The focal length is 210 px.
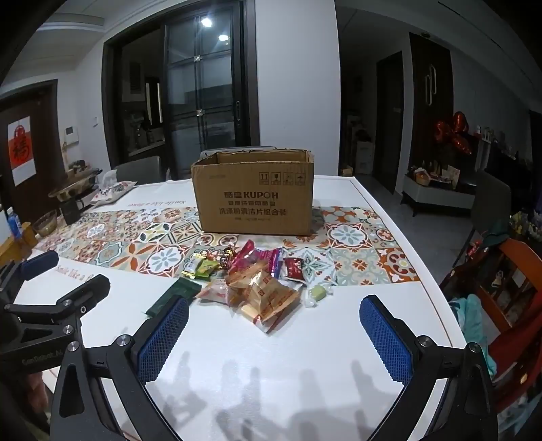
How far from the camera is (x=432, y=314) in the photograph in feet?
0.74

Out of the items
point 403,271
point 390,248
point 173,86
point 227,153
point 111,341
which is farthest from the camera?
point 173,86

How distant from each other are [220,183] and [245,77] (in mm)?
1365

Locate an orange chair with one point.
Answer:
(508, 282)

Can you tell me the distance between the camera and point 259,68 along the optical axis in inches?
44.38

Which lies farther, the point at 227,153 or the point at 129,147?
the point at 129,147

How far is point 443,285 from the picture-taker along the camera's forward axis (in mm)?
349

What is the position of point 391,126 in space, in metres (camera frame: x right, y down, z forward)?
(1.700, -1.549, 2.389)

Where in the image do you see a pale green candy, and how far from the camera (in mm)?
(317, 293), 276 mm

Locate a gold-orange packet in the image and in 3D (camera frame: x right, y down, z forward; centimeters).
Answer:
(268, 302), at (-0.7, 8.2, 24.1)

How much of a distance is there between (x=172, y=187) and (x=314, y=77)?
3.918 ft

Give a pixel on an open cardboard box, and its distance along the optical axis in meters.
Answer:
[254, 197], 0.378 meters

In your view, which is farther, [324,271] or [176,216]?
[176,216]

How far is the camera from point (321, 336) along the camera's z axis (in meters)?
0.23

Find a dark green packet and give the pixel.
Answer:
(171,290)

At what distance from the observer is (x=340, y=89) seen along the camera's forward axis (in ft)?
3.83

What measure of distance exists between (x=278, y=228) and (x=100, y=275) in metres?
0.33

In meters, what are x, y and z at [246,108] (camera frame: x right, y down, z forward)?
(-0.208, -0.941, 1.364)

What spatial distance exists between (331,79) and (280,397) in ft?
5.34

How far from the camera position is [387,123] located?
98.94 inches

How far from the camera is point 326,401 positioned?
0.518 feet

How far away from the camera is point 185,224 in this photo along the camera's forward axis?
48.1cm
